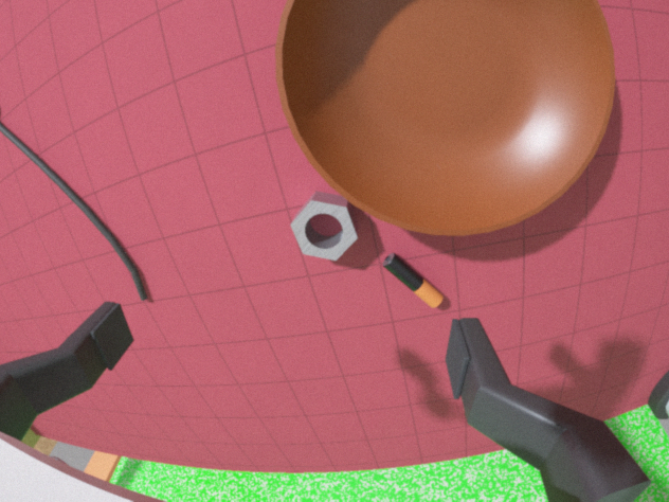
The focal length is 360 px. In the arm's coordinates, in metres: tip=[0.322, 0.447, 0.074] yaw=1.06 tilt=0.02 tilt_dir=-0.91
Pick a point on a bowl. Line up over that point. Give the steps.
Bowl: pixel (447, 101)
Going straight down, the gripper lands at: (317, 213)
Offset right in the picture: about 0.067 m
Offset up in the picture: about 0.058 m
Picture right, in the arm's axes = (cos(yaw), sin(yaw)) = (cos(1.06), sin(1.06)) = (0.489, 0.872)
Picture up, in the arm's axes = (-sin(yaw), cos(yaw)) = (-0.872, 0.489)
Move = offset right * picture right + offset up * picture up = 0.067 * (0.489, 0.872) + 0.058 * (-0.872, 0.489) = (-0.018, 0.087) m
Target = tip + move = (0.322, 0.447) + (-0.018, 0.087) = (0.304, 0.534) m
Distance to move = sqrt((-0.018)^2 + 0.087^2) = 0.089 m
Lined up to begin with (within 0.02 m)? 0.089 >= 0.02, so no
